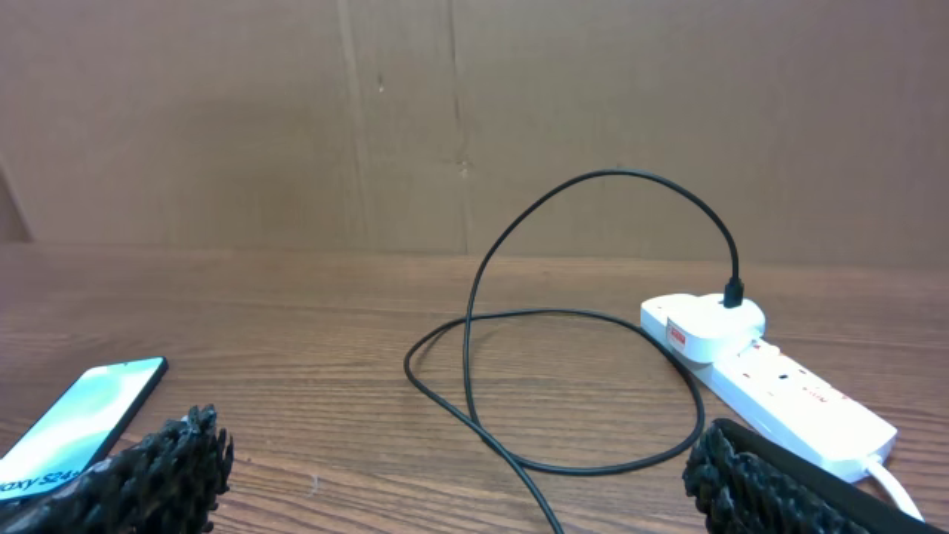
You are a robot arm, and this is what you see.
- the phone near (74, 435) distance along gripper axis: 21.4 cm.
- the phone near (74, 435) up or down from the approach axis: Down.
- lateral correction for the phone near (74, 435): 31.5 cm to the left.
